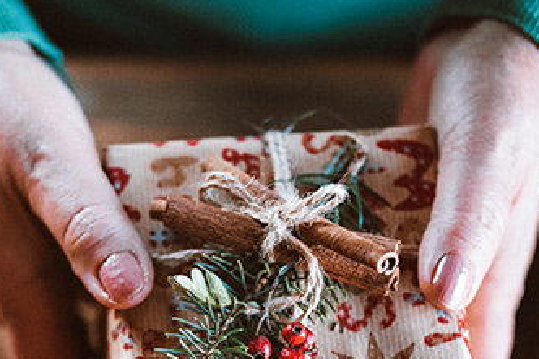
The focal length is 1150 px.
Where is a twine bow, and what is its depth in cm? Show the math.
Pixel: (280, 218)
Opposite edges: (263, 137), (319, 301)
Size in the image = √((319 − 263)² + (301 − 137)²) = 173 px
Real size ≈ 5.7 cm
Distance from the camera = focal length × real size / size in the image = 1150 × 5.7 / 173 = 37.9 cm
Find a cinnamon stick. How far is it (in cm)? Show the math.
Pixel: (252, 237)
Opposite edges: (151, 202), (395, 283)
Size in the image = √((395 − 151)² + (283 − 202)²) = 257 px
Real size ≈ 8.5 cm
Distance from the camera = focal length × real size / size in the image = 1150 × 8.5 / 257 = 38.0 cm
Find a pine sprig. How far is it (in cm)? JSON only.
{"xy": [252, 299], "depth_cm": 38.2}
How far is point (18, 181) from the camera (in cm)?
43.2
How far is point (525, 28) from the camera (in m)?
0.442
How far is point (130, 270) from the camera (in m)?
0.379
